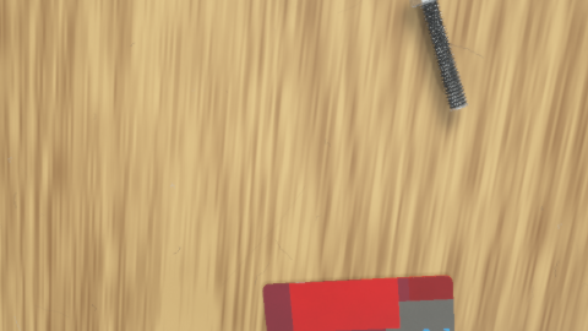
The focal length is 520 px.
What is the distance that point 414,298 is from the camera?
0.23 meters

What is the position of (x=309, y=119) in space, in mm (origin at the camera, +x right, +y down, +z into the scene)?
(7, -20, 225)

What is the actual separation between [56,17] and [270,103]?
100 millimetres

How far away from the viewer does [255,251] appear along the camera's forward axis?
0.24 metres

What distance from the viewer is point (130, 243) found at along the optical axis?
24.3 centimetres

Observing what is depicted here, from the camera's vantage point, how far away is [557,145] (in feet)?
0.72

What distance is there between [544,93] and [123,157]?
0.600ft

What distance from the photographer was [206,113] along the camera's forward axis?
0.23 metres

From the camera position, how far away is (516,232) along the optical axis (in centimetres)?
22.7

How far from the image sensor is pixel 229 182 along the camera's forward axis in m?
0.23

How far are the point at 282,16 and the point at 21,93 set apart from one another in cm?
12.3

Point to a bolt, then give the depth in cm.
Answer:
(440, 41), 20.6 cm

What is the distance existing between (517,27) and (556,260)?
0.331 feet

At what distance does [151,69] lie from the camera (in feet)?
0.74

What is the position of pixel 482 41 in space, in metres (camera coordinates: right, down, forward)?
(0.076, -0.050, 0.214)
